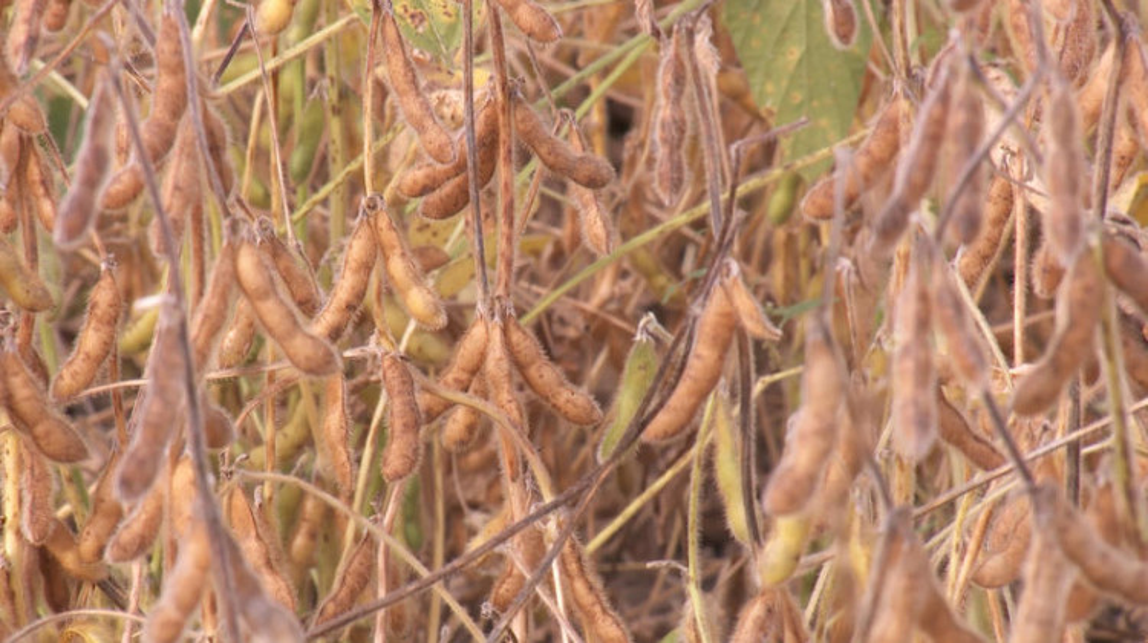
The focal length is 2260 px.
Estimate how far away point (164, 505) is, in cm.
59.9
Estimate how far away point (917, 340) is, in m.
0.503
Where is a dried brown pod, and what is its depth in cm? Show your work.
Location: (914, 365)
Edges: (913, 461), (919, 244)
Size in the image = √((919 - 913)² + (461 - 244)²) = 217 px
Real size ≈ 4.8 cm
Distance from the camera = focal length × real size / size in the image = 2260 × 4.8 / 217 = 50.0 cm
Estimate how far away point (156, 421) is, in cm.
51.2
